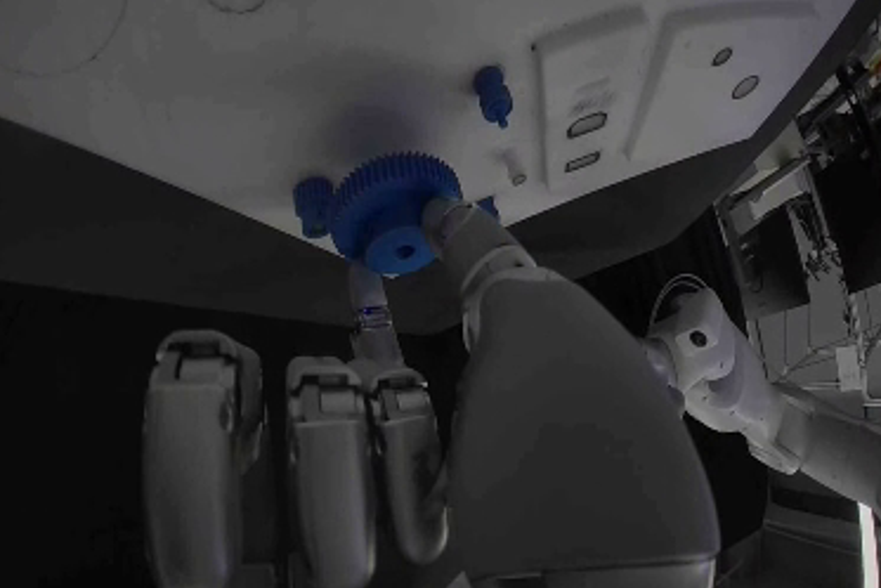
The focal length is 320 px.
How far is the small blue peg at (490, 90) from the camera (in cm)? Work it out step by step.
Physical span ≈ 2.3 cm
Opposite edges: (484, 68), (503, 129)
Span in pixels = √((503 − 484)² + (129 − 68)²) = 64 px
Depth = focal length × physical span ÷ span in pixels = 320 × 2.3 ÷ 64 = 11.5 cm
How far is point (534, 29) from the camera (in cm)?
10.2
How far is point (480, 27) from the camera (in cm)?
9.8
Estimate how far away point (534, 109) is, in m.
0.146
